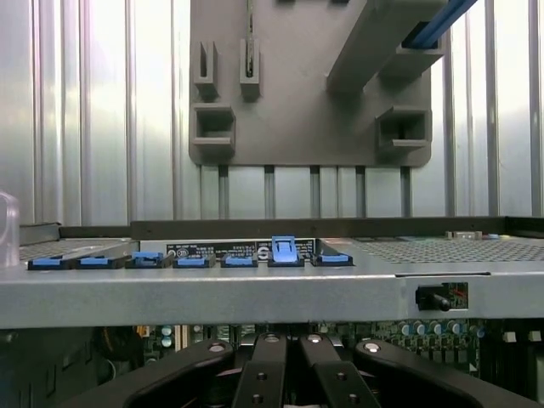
the spot at (461, 139) distance from lens (mm)	298
the spot at (303, 161) distance from lens (mm)	292
the spot at (34, 168) vs the spot at (391, 30) closest	spot at (391, 30)
nearest pick (the spot at (401, 99), the spot at (144, 296))	spot at (144, 296)
the spot at (108, 346) camera depth (mm)	208
